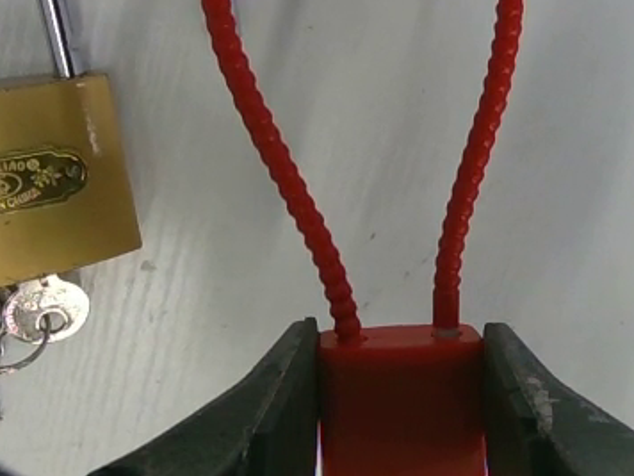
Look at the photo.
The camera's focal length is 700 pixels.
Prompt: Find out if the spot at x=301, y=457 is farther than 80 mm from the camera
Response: Yep.

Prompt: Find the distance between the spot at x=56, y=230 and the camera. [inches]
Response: 6.8 in.

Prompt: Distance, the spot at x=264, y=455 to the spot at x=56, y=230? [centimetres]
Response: 10.8 cm.

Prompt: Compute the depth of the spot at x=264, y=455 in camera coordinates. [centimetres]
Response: 8.5 cm.

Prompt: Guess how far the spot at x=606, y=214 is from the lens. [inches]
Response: 10.4 in.

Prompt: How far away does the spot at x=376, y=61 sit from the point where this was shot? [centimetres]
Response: 20.7 cm.

